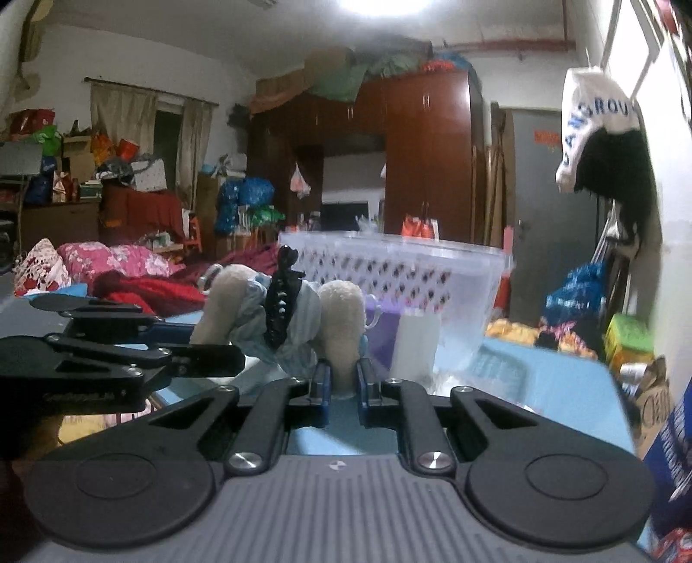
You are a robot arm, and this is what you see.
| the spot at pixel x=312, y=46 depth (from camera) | 297.1 centimeters. |
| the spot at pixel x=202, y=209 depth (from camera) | 343.0 centimeters. |
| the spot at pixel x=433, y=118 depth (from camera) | 228.1 centimeters. |
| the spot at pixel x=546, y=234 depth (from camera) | 218.6 centimeters. |
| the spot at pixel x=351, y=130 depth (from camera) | 271.6 centimeters. |
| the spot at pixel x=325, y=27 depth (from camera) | 257.9 centimeters. |
